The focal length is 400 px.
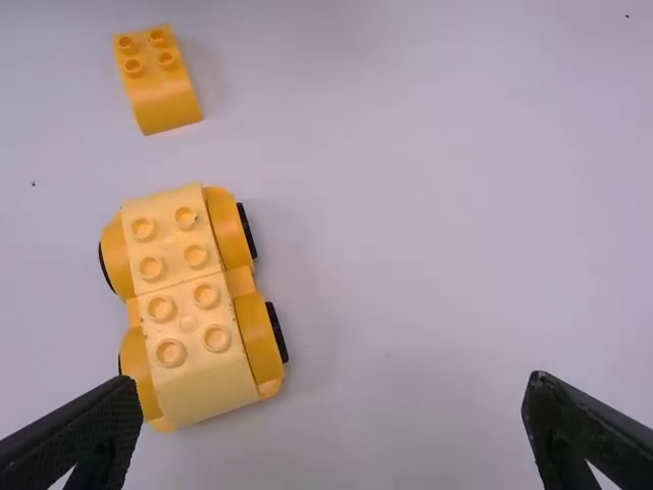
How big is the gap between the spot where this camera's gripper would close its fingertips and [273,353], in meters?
0.058

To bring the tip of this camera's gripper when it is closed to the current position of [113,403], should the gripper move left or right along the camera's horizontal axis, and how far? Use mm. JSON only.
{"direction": "left", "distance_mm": 46}

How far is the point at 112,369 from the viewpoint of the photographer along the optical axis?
6.69 inches

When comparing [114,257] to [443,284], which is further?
[443,284]

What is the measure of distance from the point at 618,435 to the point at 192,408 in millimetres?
125

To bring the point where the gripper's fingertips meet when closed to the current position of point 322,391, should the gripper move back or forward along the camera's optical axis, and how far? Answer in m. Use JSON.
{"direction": "forward", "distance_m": 0.080}

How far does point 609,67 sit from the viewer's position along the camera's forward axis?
261 mm

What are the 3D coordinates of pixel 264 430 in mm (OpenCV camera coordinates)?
(-26, 76, 167)

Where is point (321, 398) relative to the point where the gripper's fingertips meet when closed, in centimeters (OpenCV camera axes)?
(-0.3, 3.0, 7.9)

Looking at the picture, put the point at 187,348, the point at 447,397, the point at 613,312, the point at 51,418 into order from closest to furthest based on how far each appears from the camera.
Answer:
1. the point at 51,418
2. the point at 187,348
3. the point at 447,397
4. the point at 613,312

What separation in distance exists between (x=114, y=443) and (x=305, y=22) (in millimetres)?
248

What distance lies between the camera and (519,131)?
235 mm

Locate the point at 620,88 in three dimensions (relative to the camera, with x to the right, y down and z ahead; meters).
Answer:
(0.189, -0.104, 0.255)

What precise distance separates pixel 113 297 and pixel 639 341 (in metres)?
0.253

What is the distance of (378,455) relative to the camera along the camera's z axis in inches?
6.60

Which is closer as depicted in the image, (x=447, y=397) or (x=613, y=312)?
(x=447, y=397)

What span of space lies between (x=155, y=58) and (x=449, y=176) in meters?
0.166

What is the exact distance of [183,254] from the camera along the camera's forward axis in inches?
5.76

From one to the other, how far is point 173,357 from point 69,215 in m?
0.106

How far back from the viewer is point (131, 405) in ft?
0.302

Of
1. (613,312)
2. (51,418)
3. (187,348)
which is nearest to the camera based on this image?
(51,418)

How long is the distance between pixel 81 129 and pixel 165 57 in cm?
5.9

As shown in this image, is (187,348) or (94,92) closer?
(187,348)

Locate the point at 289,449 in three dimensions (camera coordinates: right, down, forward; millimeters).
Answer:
(-16, 83, 165)

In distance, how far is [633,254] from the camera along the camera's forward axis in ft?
0.698

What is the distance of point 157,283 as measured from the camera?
145mm

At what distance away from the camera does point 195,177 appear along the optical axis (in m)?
0.205
